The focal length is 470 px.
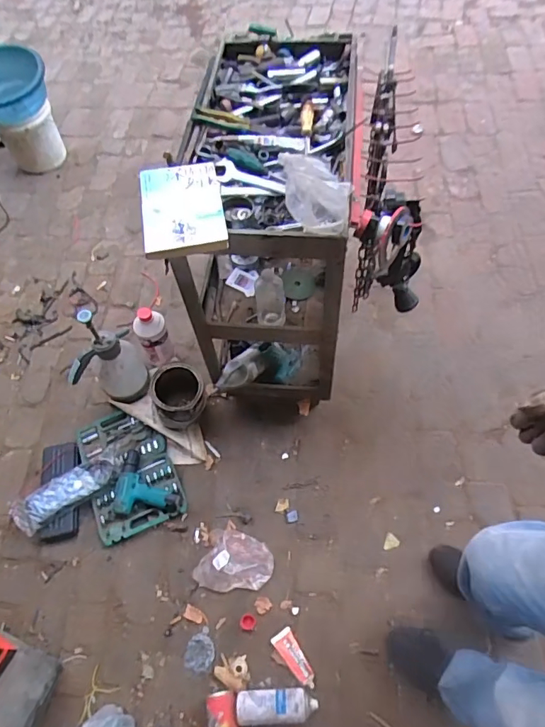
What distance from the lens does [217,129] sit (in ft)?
3.17

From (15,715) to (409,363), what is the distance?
1.35 metres

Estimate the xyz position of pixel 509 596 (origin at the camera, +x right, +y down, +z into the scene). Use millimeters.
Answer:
(333, 327, 662)

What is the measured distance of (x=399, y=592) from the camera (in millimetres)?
1218

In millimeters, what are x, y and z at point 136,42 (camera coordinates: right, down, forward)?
(-561, -1322, 1947)

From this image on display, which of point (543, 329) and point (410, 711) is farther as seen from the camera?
point (543, 329)

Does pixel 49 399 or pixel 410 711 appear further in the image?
pixel 49 399

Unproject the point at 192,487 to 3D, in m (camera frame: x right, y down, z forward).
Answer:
(-0.227, 0.354, 1.346)

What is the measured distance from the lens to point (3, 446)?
1.41 m

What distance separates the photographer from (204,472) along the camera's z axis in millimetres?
1365

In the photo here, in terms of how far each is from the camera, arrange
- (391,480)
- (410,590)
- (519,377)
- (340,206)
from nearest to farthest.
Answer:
(340,206), (410,590), (391,480), (519,377)

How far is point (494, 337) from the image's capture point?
155.8cm

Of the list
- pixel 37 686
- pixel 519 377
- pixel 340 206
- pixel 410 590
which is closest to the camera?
pixel 340 206

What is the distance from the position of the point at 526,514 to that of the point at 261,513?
2.373 feet

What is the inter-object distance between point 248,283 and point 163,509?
0.66 meters

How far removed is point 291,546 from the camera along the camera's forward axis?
1.27 meters

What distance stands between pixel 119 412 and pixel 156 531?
373mm

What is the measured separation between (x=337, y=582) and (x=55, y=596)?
73.2 centimetres

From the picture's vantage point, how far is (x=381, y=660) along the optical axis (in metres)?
1.14

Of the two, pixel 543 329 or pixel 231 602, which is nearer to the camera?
pixel 231 602

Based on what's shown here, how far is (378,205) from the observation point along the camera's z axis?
91.8 cm

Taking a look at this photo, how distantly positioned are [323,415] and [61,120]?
5.488ft

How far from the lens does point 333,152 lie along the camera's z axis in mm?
970
